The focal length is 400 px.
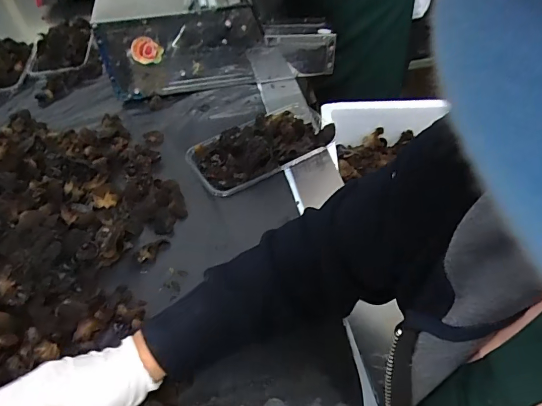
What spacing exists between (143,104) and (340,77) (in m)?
0.49

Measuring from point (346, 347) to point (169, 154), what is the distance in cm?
41.4

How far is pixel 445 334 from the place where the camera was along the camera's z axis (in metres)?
0.24

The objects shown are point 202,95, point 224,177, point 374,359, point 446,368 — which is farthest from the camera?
point 202,95

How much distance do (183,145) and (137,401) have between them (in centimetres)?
43.1

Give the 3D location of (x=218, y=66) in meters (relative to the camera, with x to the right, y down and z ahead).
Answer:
(-0.105, -0.272, 0.788)

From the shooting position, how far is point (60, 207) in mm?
552

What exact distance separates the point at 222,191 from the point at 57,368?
0.32 meters

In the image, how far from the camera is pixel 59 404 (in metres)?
0.33

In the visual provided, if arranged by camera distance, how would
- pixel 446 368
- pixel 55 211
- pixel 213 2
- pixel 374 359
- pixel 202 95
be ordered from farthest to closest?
pixel 202 95, pixel 213 2, pixel 55 211, pixel 374 359, pixel 446 368

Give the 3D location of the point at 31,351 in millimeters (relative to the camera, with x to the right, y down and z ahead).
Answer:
(-263, 163, 433)

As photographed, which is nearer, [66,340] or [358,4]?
[66,340]

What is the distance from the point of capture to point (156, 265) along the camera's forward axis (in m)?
0.54

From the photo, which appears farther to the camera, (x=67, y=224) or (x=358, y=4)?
(x=358, y=4)

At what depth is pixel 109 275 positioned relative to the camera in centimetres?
51.9

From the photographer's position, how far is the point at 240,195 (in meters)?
0.59

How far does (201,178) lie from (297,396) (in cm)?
33.8

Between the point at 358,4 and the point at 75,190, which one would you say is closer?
the point at 75,190

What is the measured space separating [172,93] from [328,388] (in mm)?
599

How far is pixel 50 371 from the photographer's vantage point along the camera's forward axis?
332 mm

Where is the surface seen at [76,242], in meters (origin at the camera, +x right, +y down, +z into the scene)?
(-0.262, 0.052, 0.532)

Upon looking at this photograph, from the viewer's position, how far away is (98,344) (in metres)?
0.46

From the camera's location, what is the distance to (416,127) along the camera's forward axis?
35.04 inches
